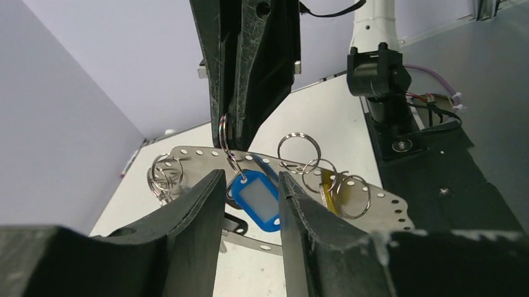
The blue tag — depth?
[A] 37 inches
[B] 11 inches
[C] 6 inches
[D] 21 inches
C
